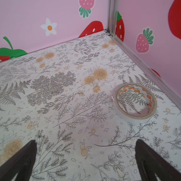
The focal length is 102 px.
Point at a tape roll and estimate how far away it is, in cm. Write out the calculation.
Pixel: (130, 118)
Opposite edges: (113, 107), (155, 96)
Span in the image = √((155 − 113)² + (107 − 96)²) = 43 px
True span ≈ 9.4 cm
Distance = focal length × true span ÷ span in the image = 102 × 9.4 ÷ 43 = 22.3 cm
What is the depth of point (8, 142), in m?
0.23
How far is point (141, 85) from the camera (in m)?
0.25
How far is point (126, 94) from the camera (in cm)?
26.3
